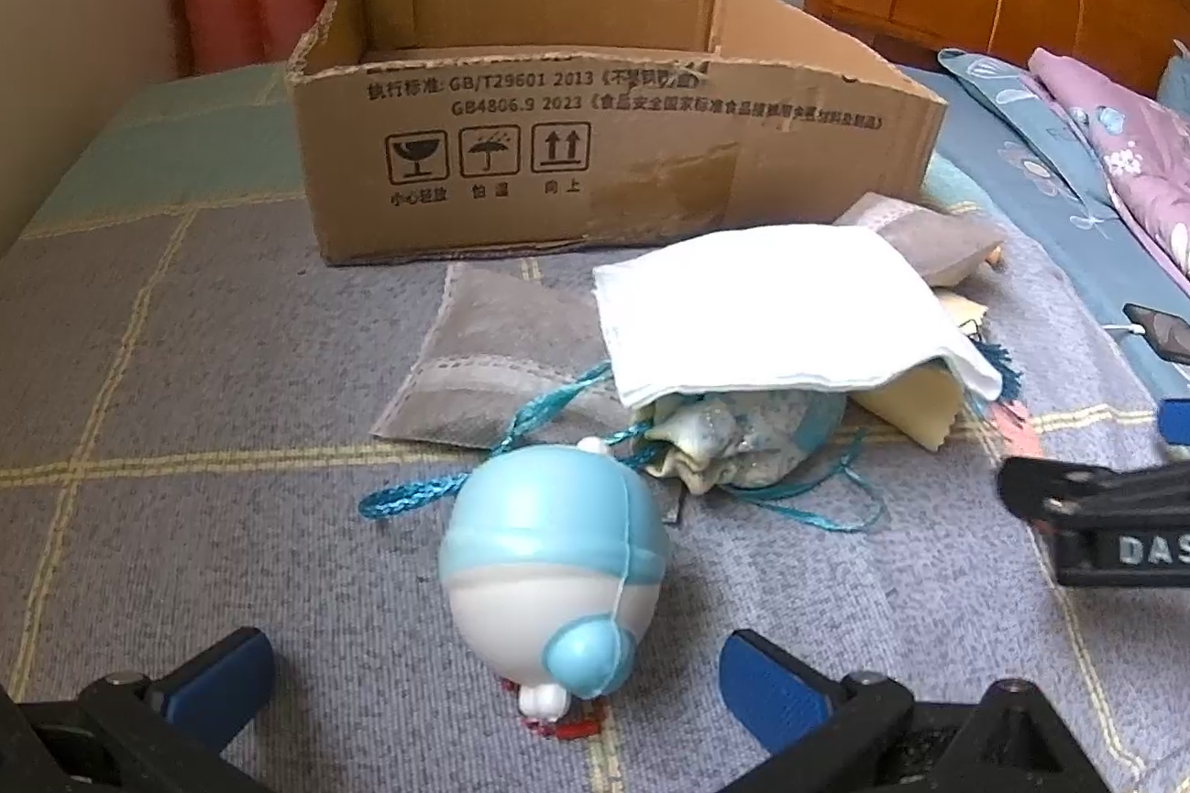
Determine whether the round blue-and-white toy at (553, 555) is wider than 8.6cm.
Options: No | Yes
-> No
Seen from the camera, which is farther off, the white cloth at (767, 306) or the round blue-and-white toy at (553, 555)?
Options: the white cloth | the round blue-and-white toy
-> the white cloth
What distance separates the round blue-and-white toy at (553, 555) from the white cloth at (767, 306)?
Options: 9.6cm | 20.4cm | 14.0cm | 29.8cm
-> 9.6cm
